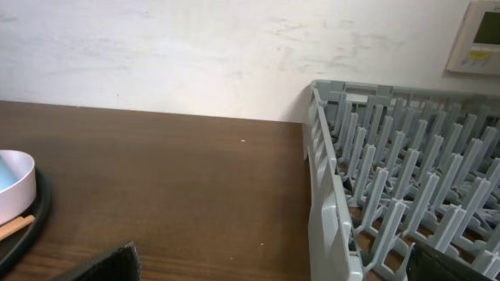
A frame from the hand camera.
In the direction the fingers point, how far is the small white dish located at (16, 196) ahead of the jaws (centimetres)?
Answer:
I'd say 18.0 cm.
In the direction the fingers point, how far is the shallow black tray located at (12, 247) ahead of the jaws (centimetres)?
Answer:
I'd say 14.2 cm.
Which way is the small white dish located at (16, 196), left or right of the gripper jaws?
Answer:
Easy: left.
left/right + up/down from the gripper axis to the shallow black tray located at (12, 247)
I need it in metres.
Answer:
You'd move 0.262 m to the left and 0.133 m down.
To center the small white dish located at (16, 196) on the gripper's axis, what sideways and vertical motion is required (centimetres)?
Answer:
The sideways and vertical offset from the gripper's axis to the small white dish located at (16, 196) is 27.6 cm to the left and 9.6 cm down.
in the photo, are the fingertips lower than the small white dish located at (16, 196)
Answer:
Yes.
